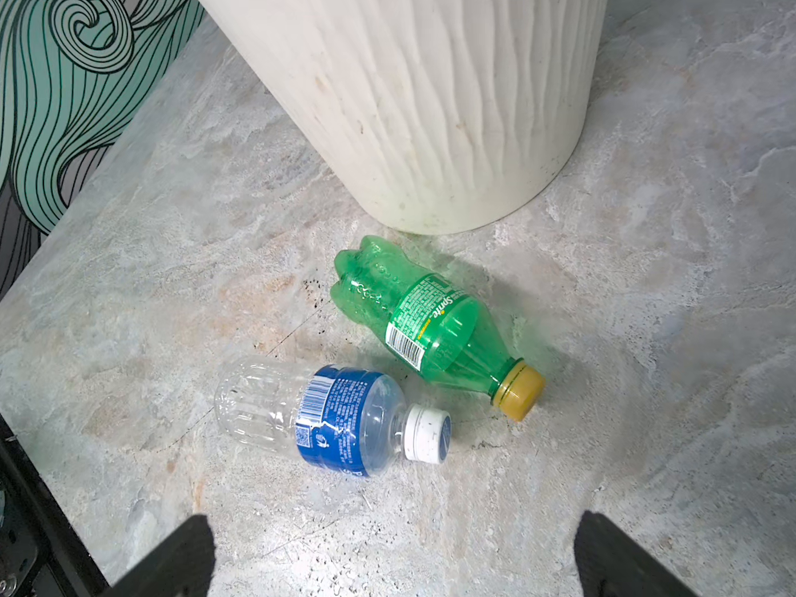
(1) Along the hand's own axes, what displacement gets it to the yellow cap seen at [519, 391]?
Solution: right 7.3 centimeters, down 4.5 centimeters, forward 11.3 centimeters
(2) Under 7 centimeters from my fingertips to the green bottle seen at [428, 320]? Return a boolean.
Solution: false
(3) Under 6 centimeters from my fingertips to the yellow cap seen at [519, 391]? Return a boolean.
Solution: false
